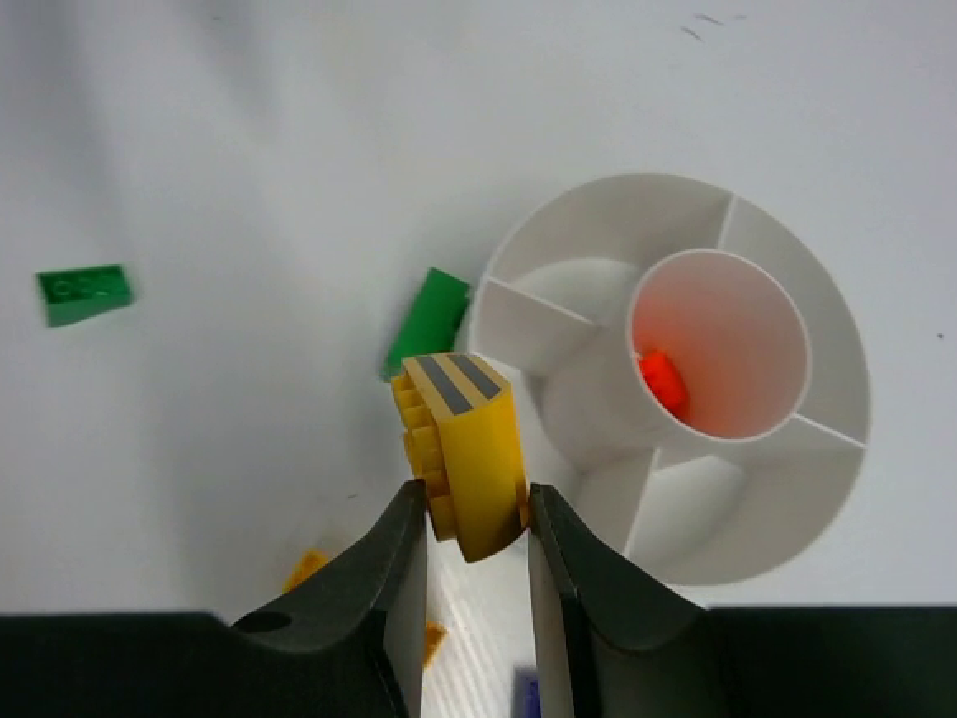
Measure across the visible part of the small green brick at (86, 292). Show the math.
Actual size ≈ 2.0 cm
Edges: (81, 269), (92, 316)
Size in the image = √((92 − 81)² + (316 − 269)²) = 48 px
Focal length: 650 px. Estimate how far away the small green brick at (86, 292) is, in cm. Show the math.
Depth = focal length × actual size ÷ size in the image = 650 × 2.0 ÷ 48 = 27.1 cm
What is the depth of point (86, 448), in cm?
26.2
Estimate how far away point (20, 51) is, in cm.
29.4
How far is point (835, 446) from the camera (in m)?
0.233
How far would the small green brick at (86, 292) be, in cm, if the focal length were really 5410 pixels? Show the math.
Depth = focal length × actual size ÷ size in the image = 5410 × 2.0 ÷ 48 = 225.4 cm
